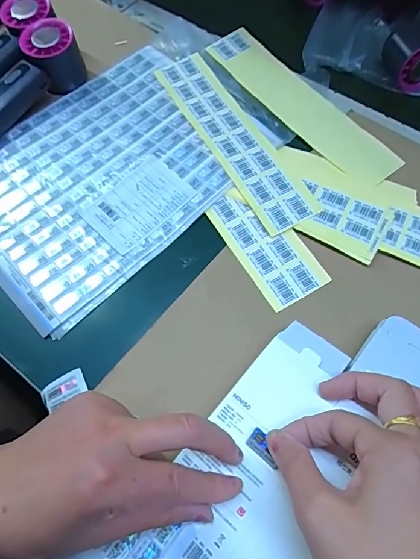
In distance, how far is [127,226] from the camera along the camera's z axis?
0.38m

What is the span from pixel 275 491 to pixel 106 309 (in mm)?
199

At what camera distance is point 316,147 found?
0.42m

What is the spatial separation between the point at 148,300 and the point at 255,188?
15.3cm

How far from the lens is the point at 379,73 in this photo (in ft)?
1.53

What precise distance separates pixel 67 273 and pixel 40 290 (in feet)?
0.09

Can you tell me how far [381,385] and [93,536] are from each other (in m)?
0.19

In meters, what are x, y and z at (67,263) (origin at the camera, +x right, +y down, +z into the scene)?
(-0.133, -0.015, 0.360)

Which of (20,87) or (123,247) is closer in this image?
(123,247)

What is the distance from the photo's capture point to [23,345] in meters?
0.33

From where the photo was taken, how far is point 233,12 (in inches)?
25.50

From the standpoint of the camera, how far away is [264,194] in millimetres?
383

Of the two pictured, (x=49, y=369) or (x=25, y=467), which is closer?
(x=25, y=467)

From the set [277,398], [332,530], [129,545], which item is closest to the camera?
[332,530]

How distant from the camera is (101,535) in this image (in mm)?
215

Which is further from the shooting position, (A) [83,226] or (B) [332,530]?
(A) [83,226]

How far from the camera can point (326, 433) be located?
0.24 m

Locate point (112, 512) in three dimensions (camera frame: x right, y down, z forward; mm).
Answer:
(-51, 122, 202)

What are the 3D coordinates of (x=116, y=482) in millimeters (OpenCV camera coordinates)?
(-48, 104, 197)

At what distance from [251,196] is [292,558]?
29.2 centimetres

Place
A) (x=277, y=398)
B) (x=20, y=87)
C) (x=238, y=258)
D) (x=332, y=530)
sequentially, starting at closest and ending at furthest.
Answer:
(x=332, y=530)
(x=277, y=398)
(x=238, y=258)
(x=20, y=87)

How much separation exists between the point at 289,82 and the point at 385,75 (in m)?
0.12

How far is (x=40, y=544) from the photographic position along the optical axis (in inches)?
7.91
